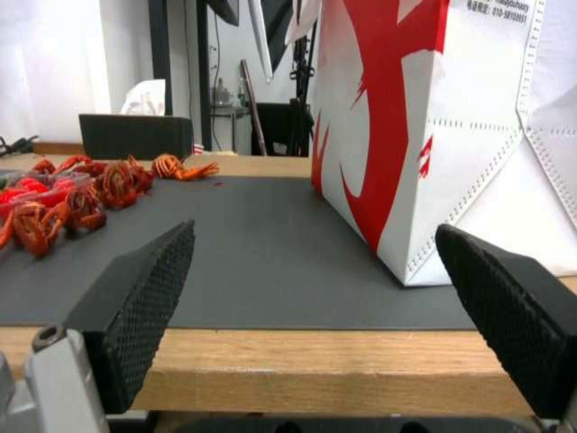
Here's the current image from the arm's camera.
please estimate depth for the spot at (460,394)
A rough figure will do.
6 in
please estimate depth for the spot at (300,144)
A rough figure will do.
95 in
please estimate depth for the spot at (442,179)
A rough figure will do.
8 in
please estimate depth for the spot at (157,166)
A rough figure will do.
21 in
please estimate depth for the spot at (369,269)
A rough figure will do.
10 in
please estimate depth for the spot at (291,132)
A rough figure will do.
95 in
